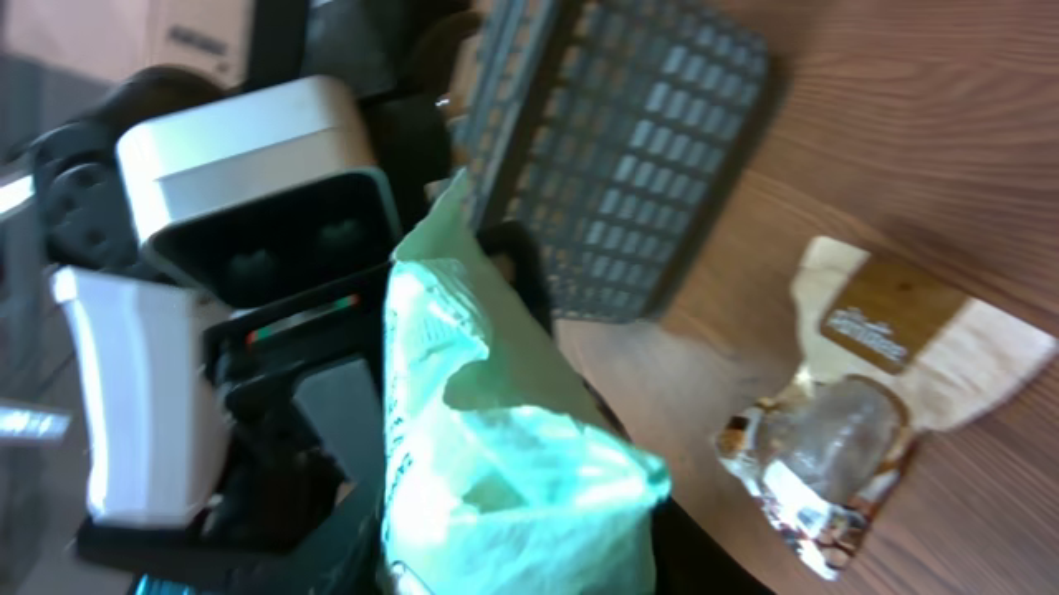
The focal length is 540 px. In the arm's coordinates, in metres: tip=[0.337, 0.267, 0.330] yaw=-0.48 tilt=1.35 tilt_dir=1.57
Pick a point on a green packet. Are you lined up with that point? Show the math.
Green packet: pixel (523, 493)
Where the gripper would land if lowered vertically: right of the image
Error right in the image ≈ 0.029 m (measured in the arm's xy plane; from this camera angle, the point appears left of the landing spot)
Error up in the image ≈ -0.008 m
Image right, in the arm's axes = (cos(yaw), sin(yaw)) = (cos(-0.48), sin(-0.48)) = (0.887, -0.462)
Image up, in the arm's axes = (-sin(yaw), cos(yaw)) = (0.462, 0.887)
Move = error right * image right + error up * image up = 0.029 * (0.887, -0.462) + (-0.008) * (0.462, 0.887) = (0.022, -0.020) m
New position = tip + move = (0.337, 0.267) + (0.022, -0.020) = (0.359, 0.247) m
Length of the move = sqrt(0.022^2 + (-0.020)^2) = 0.030 m
Lined up (within 0.02 m)? 0.030 >= 0.02, so no
